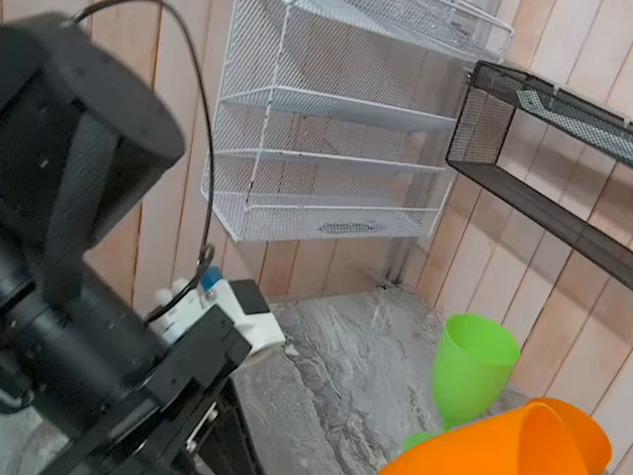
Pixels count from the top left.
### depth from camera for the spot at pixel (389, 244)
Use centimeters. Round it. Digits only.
98

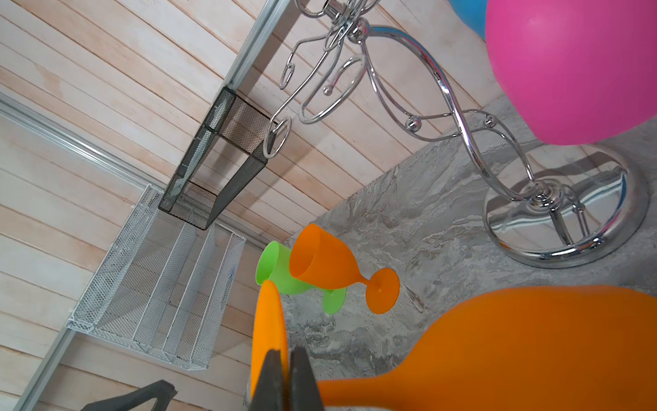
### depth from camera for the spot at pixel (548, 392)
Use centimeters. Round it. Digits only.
11

